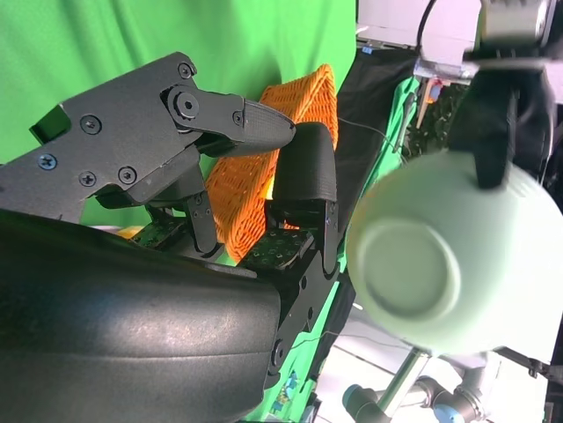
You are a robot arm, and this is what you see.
foreground pick, pixel (21, 163) vs pixel (286, 367): Pixel (21, 163).
foreground pick, pixel (118, 323) vs pixel (293, 379): Pixel (118, 323).
foreground pick, pixel (120, 171) vs pixel (520, 354): Pixel (120, 171).
lens-to-pixel (174, 103) distance: 10.5 cm.
pixel (120, 171)–pixel (174, 103) distance: 2.7 cm.
pixel (520, 354) to pixel (118, 323) straight line: 92.0 cm.
direct distance pixel (293, 379)–pixel (286, 367): 10.9 cm.
